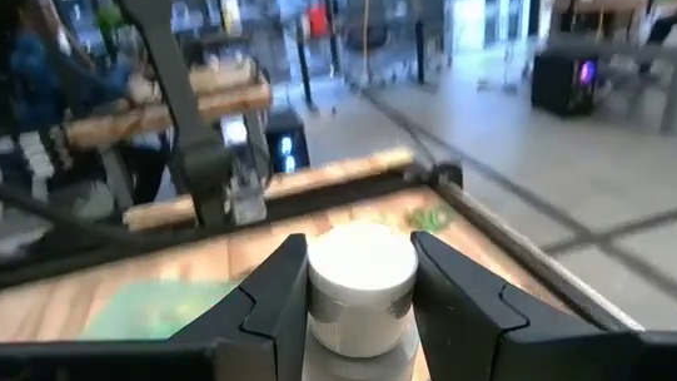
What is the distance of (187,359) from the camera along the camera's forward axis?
0.04m

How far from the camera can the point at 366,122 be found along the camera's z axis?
3.85 meters

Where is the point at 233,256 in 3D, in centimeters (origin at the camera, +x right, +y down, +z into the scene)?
(-15.7, 9.8, 60.5)

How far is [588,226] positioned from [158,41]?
2105mm

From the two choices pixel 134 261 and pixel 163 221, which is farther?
pixel 163 221

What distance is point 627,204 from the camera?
2.14 metres

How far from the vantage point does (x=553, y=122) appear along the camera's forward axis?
10.719 feet

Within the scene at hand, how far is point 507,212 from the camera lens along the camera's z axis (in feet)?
7.28

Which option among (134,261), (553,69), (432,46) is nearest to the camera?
(134,261)

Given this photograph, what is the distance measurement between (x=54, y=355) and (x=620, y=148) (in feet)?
10.80

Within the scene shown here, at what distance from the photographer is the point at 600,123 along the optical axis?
10.209 feet

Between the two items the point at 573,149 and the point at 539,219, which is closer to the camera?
the point at 539,219

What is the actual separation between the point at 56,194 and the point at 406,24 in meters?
4.00

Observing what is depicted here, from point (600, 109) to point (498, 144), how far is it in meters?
1.02

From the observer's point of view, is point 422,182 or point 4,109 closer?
point 422,182

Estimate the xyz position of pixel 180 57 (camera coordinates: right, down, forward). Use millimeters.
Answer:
(-227, -192, 577)

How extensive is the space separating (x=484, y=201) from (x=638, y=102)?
1859mm

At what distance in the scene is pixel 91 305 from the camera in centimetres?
53.8

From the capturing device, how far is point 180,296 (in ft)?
1.75

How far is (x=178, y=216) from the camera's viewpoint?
2.303ft

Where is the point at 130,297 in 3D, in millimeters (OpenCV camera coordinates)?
(-281, 145, 543)

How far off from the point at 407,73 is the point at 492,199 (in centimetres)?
289.4

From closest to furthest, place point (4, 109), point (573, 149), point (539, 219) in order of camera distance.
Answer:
point (4, 109) < point (539, 219) < point (573, 149)
